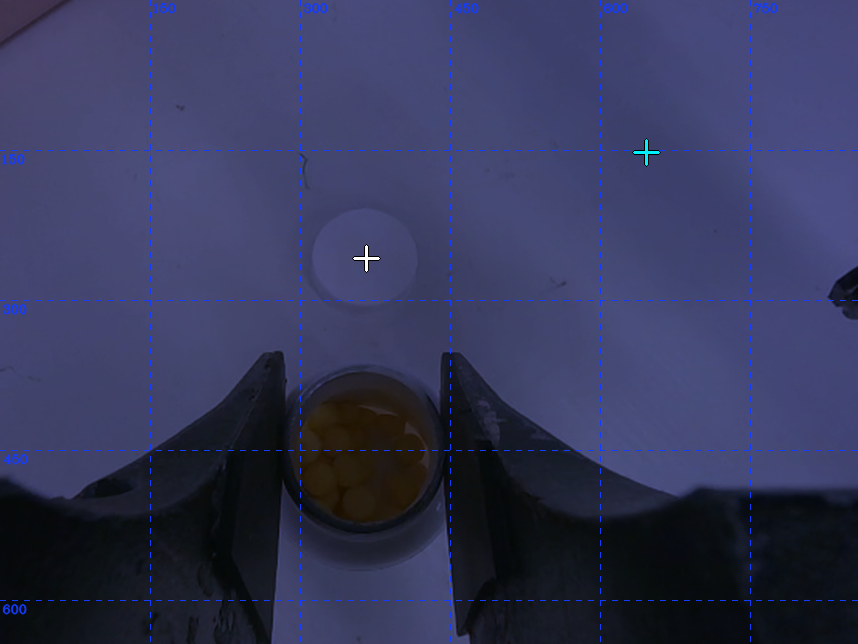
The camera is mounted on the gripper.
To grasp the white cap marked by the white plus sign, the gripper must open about 3.9 centimetres.
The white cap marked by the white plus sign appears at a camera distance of 22.3 centimetres.
